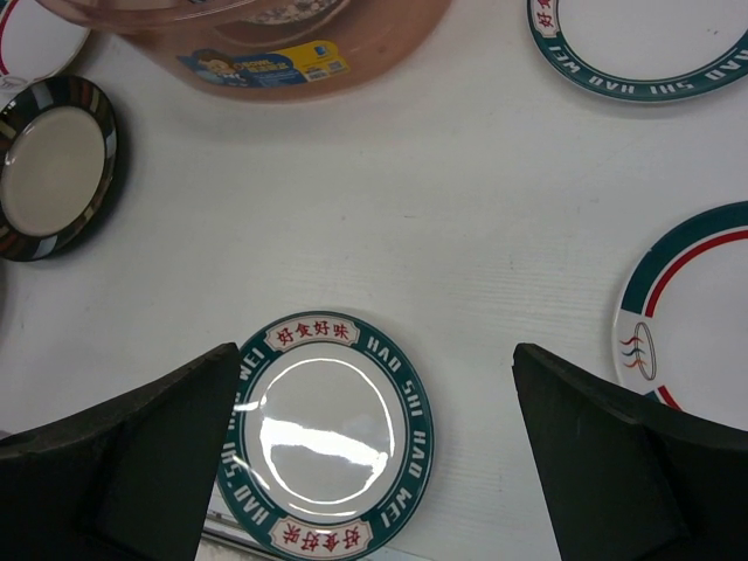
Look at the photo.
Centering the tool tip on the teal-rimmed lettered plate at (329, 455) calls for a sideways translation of 39 millimetres left.
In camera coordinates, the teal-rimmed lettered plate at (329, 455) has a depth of 377 millimetres.
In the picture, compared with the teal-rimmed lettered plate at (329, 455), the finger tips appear higher.
